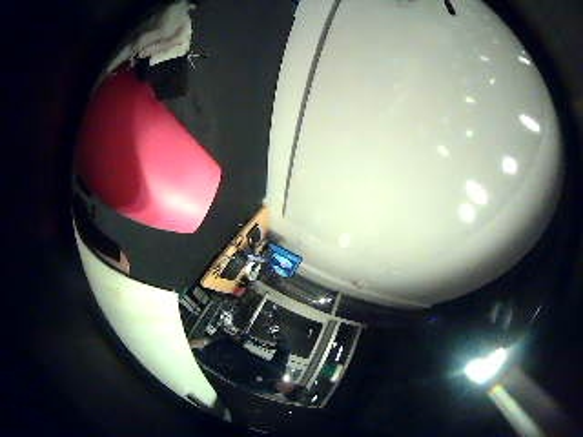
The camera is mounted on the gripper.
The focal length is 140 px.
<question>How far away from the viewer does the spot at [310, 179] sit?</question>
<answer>Approx. 78.0 centimeters.</answer>
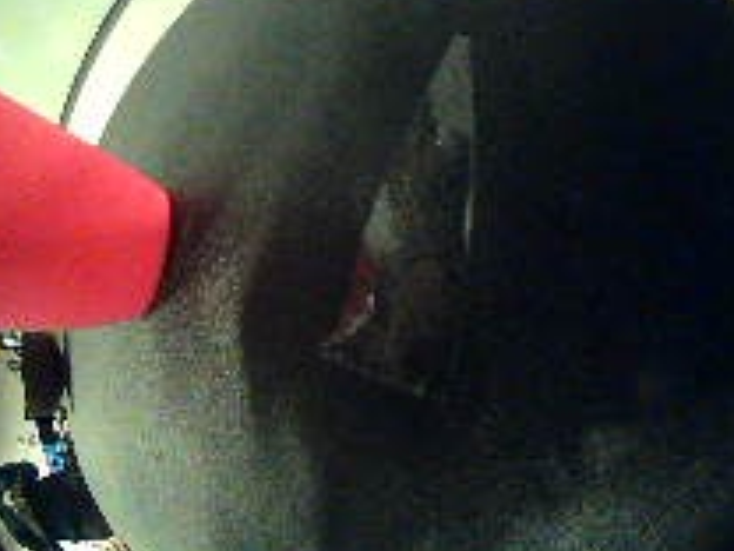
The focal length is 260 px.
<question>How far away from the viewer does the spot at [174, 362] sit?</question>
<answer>Approx. 7.4 centimeters.</answer>
